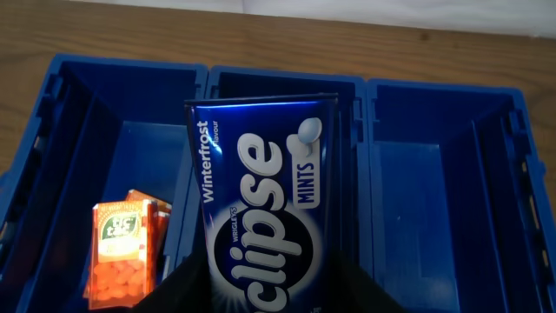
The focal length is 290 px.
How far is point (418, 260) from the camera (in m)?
0.220
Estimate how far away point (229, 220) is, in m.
0.072
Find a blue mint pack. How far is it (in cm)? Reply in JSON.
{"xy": [261, 218], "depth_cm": 7.1}
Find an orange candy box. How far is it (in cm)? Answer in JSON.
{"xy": [122, 253], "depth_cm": 17.6}
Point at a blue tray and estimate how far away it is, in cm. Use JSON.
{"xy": [434, 200], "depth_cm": 23.6}
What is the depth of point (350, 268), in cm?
7.4
